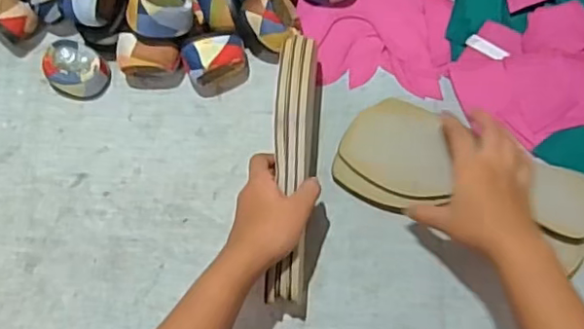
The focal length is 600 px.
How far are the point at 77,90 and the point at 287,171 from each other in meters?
0.253

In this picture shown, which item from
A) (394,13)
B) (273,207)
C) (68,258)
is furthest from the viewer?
(394,13)

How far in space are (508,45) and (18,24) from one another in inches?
19.59

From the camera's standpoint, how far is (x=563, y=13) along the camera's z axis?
609mm

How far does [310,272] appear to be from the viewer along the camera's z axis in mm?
570

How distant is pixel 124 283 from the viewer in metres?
0.570

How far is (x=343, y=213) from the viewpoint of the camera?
0.582 metres

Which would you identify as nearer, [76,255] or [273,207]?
[273,207]

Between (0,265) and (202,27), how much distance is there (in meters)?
0.302

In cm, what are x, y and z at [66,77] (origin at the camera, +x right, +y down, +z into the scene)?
(-22.5, -8.7, 60.3)

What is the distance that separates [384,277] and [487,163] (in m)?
0.144

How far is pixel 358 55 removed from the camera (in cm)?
63.0

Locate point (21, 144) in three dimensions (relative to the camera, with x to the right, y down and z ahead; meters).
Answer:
(-0.273, -0.020, 0.609)

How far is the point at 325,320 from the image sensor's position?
1.827 feet

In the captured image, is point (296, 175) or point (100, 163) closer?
point (296, 175)

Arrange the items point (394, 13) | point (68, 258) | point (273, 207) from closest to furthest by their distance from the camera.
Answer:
1. point (273, 207)
2. point (68, 258)
3. point (394, 13)

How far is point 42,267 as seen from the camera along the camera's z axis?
570 millimetres

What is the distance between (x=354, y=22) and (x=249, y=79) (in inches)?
4.96

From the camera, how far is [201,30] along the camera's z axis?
2.009ft

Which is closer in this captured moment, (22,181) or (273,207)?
(273,207)

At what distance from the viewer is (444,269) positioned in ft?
1.864

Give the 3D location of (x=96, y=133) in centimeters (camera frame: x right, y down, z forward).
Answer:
(-19.7, -3.1, 61.0)

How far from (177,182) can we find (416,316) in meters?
0.261
